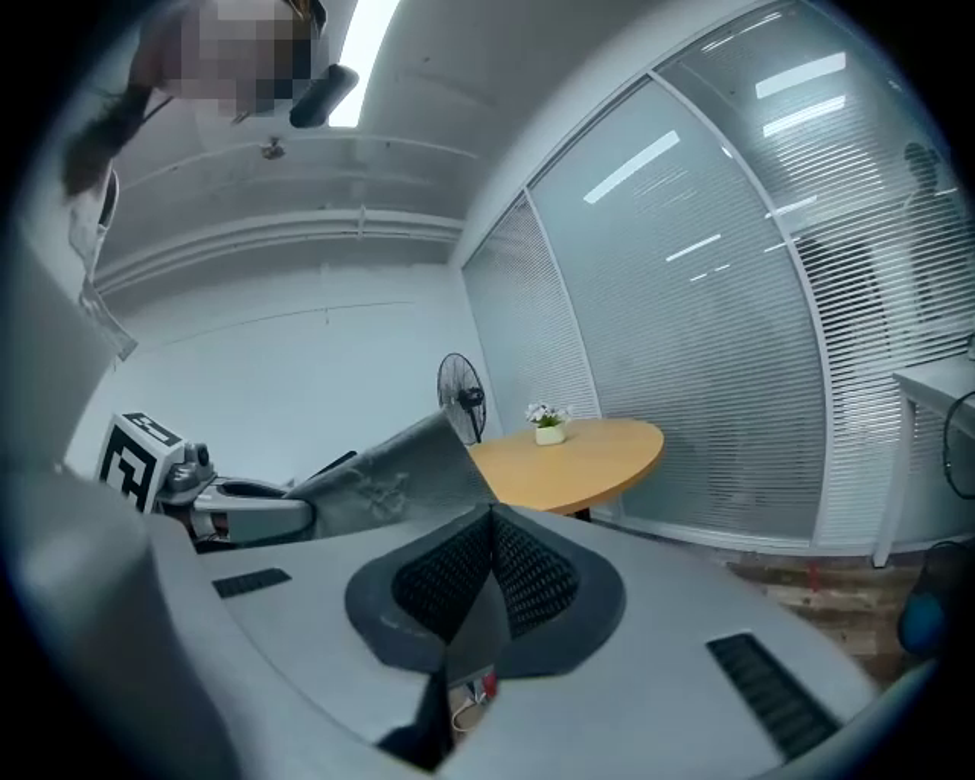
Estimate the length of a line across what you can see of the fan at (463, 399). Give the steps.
True span ≈ 36.8 cm
Edge pixels: (439, 399), (483, 399)
Apparent span = 483 - 439 = 44 px
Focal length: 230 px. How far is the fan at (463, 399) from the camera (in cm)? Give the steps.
Distance from the camera = focal length * true span / apparent span = 230 * 36.8 / 44 = 192.4 cm
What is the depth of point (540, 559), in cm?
6.9
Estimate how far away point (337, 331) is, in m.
1.806
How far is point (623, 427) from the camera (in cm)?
88.8
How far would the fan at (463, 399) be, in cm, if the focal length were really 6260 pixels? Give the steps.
Distance from the camera = focal length * true span / apparent span = 6260 * 36.8 / 44 = 5235.6 cm
